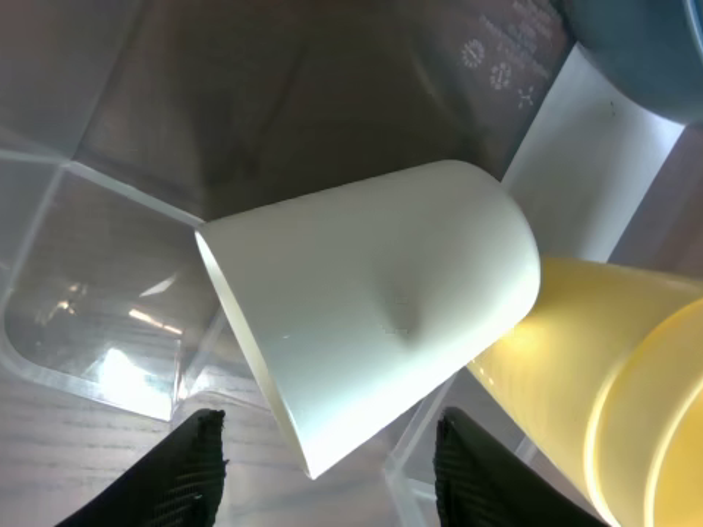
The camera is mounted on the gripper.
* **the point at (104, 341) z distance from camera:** 16.4 centimetres
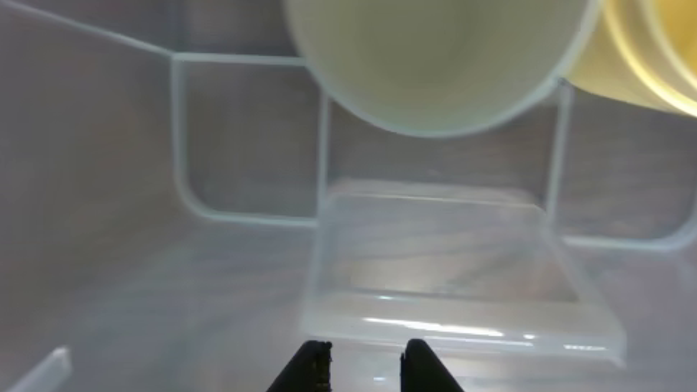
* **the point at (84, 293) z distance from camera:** 24.4 centimetres
